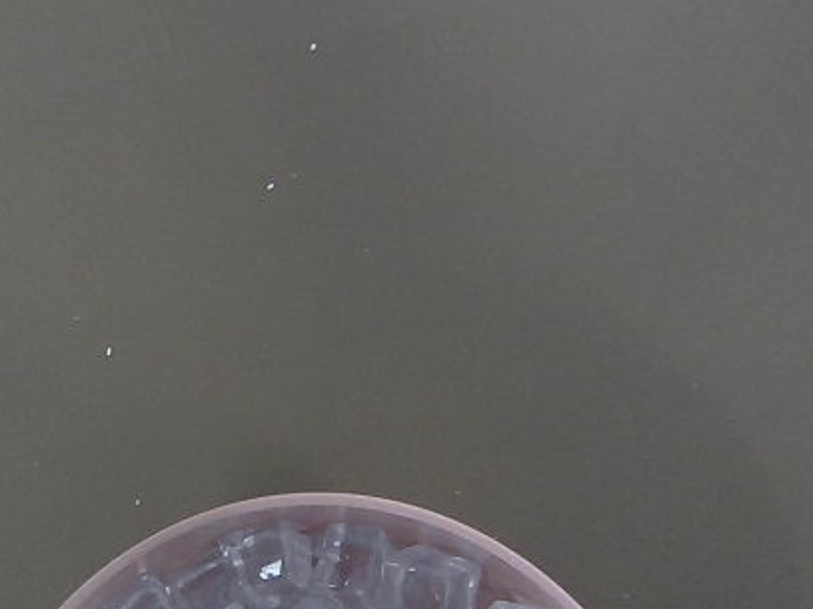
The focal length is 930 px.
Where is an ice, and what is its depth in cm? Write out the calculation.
Pixel: (430, 588)
Endpoints: (383, 576), (474, 600)
Apparent size = sqrt((474 - 383)^2 + (600 - 576)^2) = 94 px
Physical size: about 2.8 cm
Depth = focal length * physical size / apparent size = 930 * 2.8 / 94 = 27.7 cm
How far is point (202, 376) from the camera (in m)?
0.371
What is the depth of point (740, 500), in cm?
35.3
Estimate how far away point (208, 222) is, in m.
0.384
